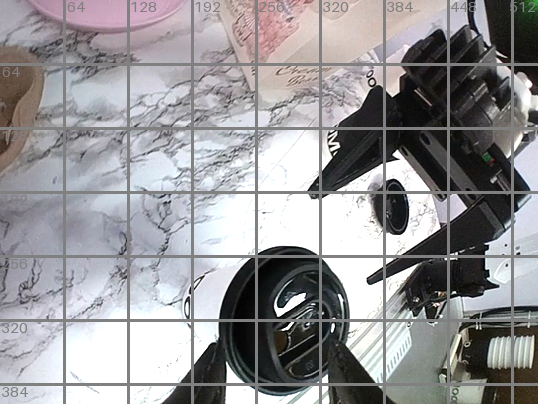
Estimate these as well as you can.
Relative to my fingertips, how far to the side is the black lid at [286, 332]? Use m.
Right: 0.005 m
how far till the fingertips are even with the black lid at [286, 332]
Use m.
0.035 m
